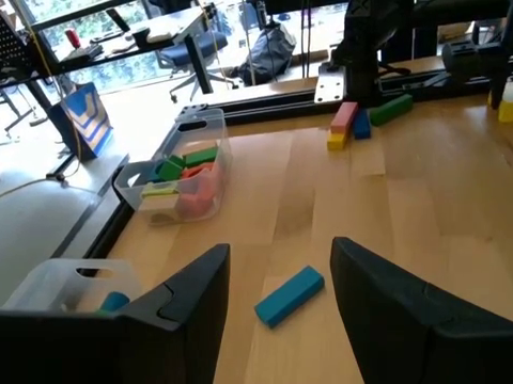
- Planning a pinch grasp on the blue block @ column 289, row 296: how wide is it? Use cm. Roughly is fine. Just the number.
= 3
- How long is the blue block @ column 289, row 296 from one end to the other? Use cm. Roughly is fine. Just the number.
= 8
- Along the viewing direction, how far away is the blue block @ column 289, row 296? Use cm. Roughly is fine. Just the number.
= 35
